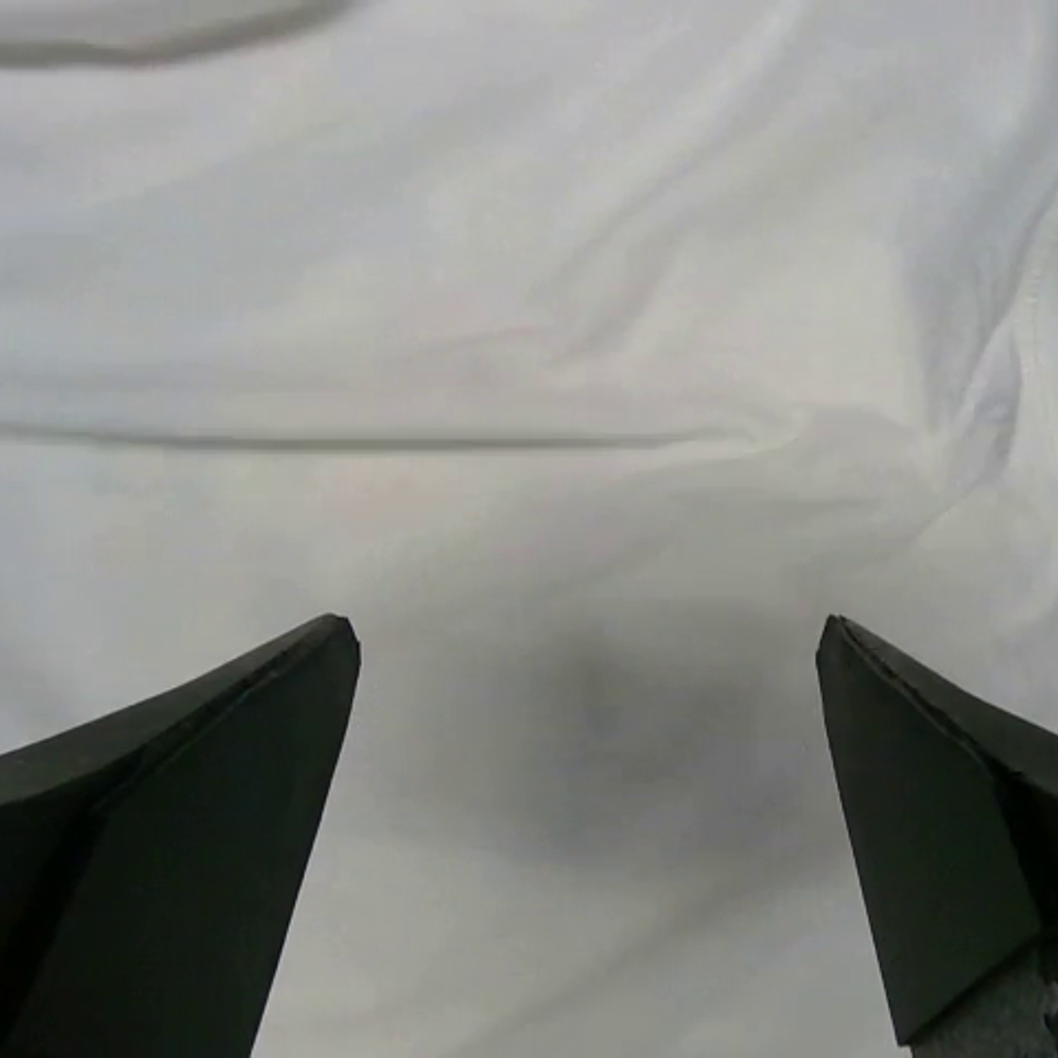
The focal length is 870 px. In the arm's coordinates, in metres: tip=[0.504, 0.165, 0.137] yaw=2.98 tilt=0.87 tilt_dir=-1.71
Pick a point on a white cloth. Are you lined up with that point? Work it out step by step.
White cloth: pixel (585, 347)
Spot straight below the gripper: (614, 589)
Offset right in the image ≈ -0.009 m
Offset up in the image ≈ 0.074 m
Image right, in the arm's axes = (cos(yaw), sin(yaw)) = (cos(2.98), sin(2.98)) = (-0.987, 0.161)
Image up, in the arm's axes = (-sin(yaw), cos(yaw)) = (-0.161, -0.987)
Move = offset right × image right + offset up × image up = -0.009 × (-0.987, 0.161) + 0.074 × (-0.161, -0.987) = (-0.003, -0.074) m
Target = tip + move = (0.504, 0.165) + (-0.003, -0.074) = (0.501, 0.091) m
Length of the move = √((-0.003)² + (-0.074)²) = 0.074 m
Lined up (within 0.02 m)? 0.074 ≥ 0.02, so no
